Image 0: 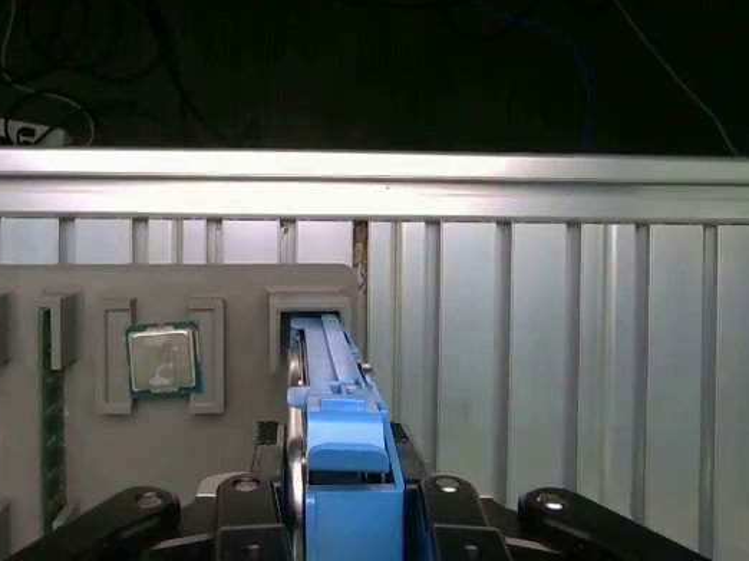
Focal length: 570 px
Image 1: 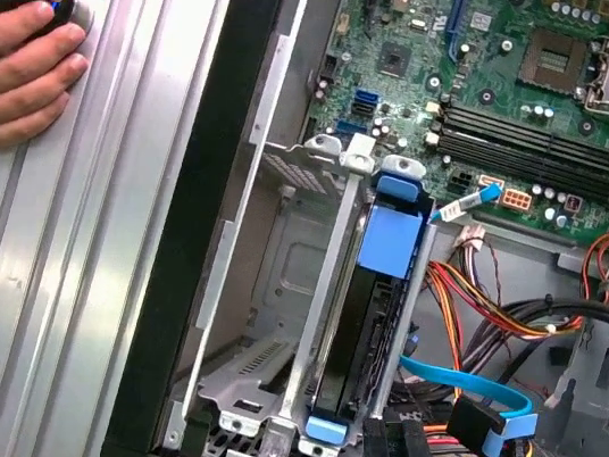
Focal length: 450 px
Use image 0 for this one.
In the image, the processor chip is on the left.
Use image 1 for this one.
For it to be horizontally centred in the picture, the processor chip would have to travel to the left.
